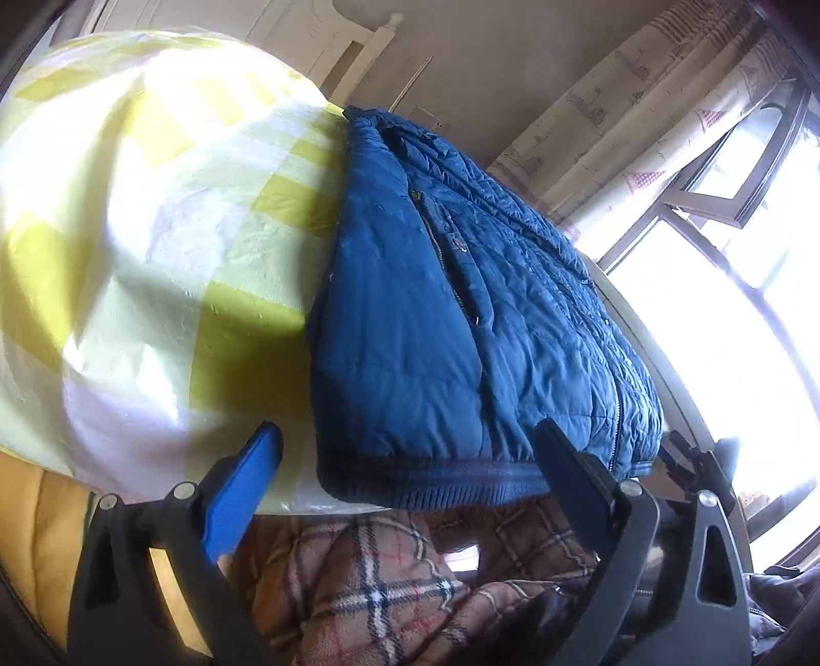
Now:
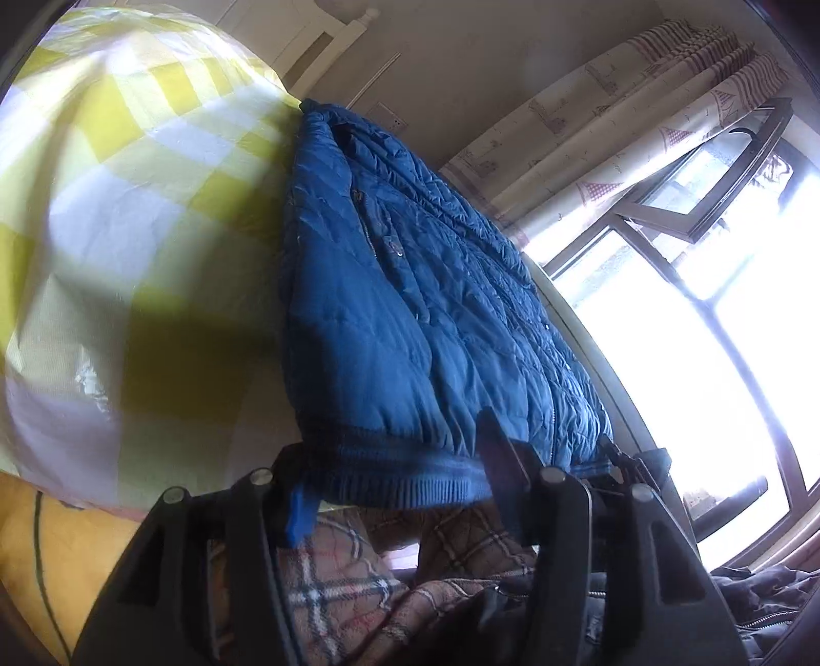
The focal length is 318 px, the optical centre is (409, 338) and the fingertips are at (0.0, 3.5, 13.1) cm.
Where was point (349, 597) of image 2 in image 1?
[411, 598]
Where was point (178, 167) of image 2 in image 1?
[235, 172]
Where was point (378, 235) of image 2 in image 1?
[441, 232]
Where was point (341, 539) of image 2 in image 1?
[405, 540]
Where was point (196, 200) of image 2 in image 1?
[258, 203]
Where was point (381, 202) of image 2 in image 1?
[439, 201]
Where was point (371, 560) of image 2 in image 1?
[434, 561]
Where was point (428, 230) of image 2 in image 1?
[488, 227]
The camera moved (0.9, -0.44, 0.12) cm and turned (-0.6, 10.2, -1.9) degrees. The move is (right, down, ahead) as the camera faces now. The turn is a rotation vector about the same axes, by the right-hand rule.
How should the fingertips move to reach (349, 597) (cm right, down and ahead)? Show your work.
In image 1: (411, 598)
Lens distortion: too large to triangulate
Depth ≈ 17.5 cm
Right of the camera ≈ -4.5 cm
Down from the camera ≈ 19.3 cm
Offset = (right, down, depth) − fingertips = (-4.5, 19.3, 17.5) − (0.0, 3.5, 13.1) = (-4.5, 15.8, 4.4) cm
Between the fingers? no
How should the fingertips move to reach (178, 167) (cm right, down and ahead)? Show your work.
In image 1: (235, 172)
Lens distortion: too large to triangulate
Depth ≈ 12.0 cm
Right of the camera ≈ -12.7 cm
Down from the camera ≈ -9.4 cm
Offset = (right, down, depth) − fingertips = (-12.7, -9.4, 12.0) − (0.0, 3.5, 13.1) = (-12.7, -12.9, -1.1) cm
Between the fingers? no
